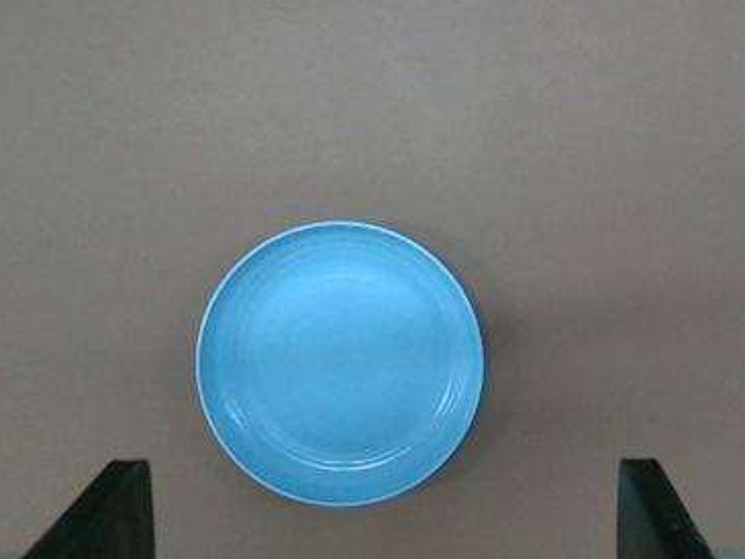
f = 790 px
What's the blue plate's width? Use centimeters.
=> Roughly 19.9 centimetres
